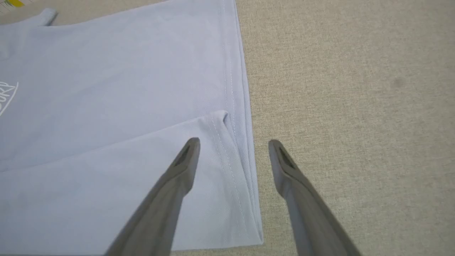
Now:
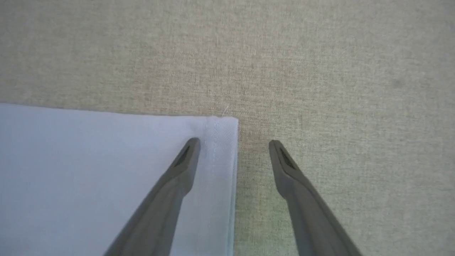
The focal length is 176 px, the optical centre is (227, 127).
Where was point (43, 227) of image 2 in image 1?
[136, 56]
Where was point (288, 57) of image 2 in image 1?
out of view
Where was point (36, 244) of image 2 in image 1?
[130, 66]
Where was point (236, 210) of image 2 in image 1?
[240, 26]
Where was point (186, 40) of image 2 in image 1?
out of view
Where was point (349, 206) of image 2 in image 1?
[303, 13]
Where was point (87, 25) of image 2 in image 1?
out of view
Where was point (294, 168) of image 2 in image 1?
on the gripper
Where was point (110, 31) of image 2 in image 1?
out of view
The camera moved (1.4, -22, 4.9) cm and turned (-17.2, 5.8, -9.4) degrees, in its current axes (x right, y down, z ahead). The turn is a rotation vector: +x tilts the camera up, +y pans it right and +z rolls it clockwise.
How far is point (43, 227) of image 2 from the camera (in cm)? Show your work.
Same point in image 1: (136, 56)
Lens distortion: too large to triangulate
Depth by eye ~ 10.7 cm
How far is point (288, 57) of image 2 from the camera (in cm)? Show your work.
Same point in image 1: out of view, so can't triangulate
Depth by eye ~ 11.8 cm
